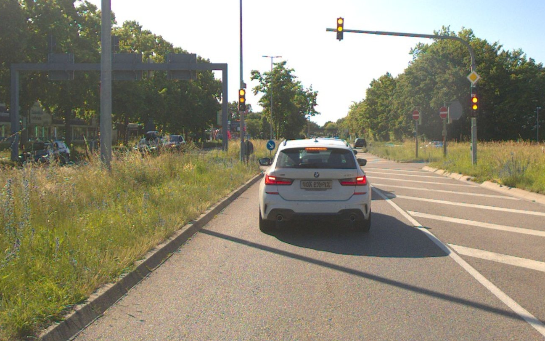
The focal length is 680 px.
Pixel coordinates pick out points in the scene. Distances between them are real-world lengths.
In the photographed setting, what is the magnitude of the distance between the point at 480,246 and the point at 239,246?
3445mm

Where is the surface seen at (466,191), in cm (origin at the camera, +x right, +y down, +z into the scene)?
(558, 59, 1927)

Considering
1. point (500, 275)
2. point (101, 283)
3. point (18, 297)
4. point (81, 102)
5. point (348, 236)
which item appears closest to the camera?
point (18, 297)

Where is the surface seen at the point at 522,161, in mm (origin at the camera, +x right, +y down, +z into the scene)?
(9322, -328, 24695)

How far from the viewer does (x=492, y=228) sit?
447 inches

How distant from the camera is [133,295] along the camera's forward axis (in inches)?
270

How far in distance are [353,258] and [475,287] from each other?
2051mm

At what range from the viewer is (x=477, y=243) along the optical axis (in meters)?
9.92

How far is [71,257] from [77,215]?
7.72 ft

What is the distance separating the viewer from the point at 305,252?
30.1 feet

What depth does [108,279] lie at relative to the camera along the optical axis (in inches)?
275

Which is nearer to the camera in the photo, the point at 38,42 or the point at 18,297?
the point at 18,297

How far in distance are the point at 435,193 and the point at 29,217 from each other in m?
12.6

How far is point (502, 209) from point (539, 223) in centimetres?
231

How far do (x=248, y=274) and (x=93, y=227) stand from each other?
254 cm

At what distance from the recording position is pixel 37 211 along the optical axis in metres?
8.28

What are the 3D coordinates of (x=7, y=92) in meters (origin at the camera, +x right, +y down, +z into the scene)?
(-18.53, -5.26, 49.10)

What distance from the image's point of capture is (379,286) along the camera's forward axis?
23.3ft

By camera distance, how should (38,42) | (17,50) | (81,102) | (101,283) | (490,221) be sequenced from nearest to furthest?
(101,283), (490,221), (17,50), (38,42), (81,102)

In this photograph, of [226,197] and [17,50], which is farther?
[17,50]

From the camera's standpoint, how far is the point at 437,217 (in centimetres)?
1303

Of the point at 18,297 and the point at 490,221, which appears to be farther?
the point at 490,221

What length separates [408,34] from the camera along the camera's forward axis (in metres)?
27.0
